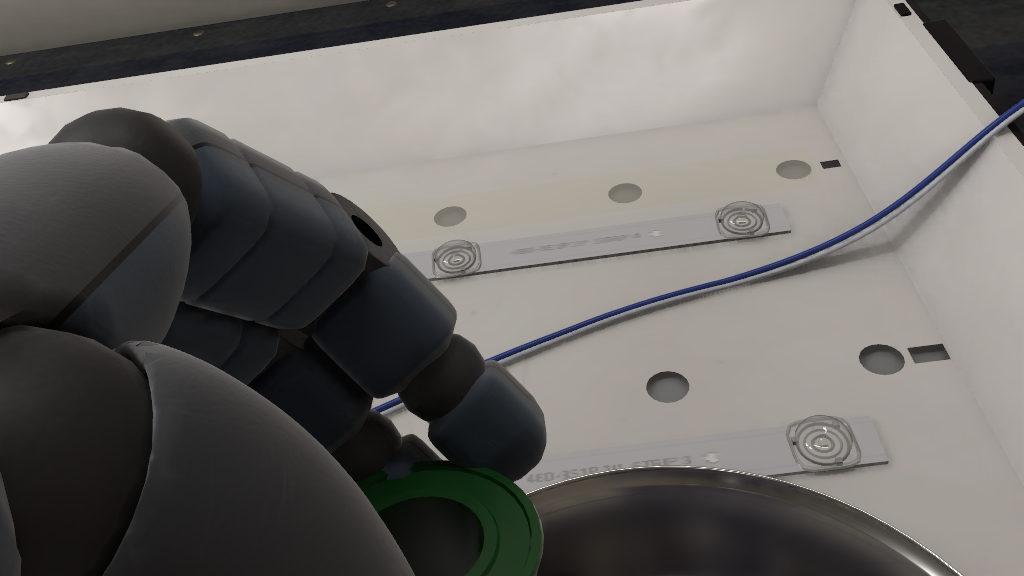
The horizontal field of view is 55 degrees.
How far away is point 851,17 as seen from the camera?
0.430 meters

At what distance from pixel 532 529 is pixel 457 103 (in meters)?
0.322

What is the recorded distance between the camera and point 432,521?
0.496 ft

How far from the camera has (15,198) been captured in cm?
8.3

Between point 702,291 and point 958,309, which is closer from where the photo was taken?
point 958,309

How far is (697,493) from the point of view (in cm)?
23.4

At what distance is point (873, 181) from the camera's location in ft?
1.210

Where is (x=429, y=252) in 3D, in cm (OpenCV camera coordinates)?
(-3.2, -1.4, 37.8)

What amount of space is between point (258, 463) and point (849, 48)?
15.76 inches

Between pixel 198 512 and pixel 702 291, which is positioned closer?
pixel 198 512

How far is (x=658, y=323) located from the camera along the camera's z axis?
1.089 ft

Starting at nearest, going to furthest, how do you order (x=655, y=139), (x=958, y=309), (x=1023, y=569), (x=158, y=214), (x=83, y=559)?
(x=83, y=559)
(x=158, y=214)
(x=1023, y=569)
(x=958, y=309)
(x=655, y=139)

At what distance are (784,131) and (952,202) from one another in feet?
0.297

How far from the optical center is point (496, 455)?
0.152 meters

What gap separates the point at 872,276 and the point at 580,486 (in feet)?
0.506

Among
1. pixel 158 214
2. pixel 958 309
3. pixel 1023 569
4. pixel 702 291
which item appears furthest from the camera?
pixel 702 291

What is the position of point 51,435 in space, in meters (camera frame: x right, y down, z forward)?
(-0.031, 0.010, 0.065)

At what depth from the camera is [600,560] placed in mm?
244

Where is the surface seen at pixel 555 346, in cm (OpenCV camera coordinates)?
(1.5, 2.0, 33.1)

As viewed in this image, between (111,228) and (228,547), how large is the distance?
0.109ft

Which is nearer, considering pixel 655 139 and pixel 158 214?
pixel 158 214

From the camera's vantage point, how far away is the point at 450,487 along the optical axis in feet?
0.494
